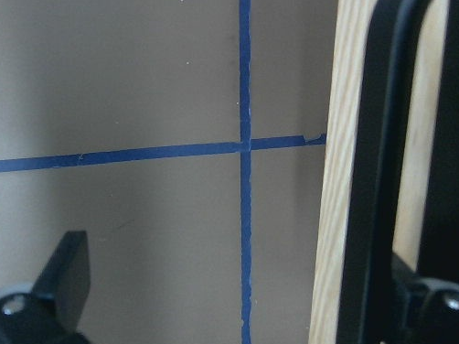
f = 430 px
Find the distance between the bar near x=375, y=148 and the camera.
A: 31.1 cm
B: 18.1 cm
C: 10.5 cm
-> C
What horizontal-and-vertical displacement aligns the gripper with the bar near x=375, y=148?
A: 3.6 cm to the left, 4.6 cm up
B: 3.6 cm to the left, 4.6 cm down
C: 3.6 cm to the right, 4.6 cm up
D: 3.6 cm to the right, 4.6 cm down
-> C
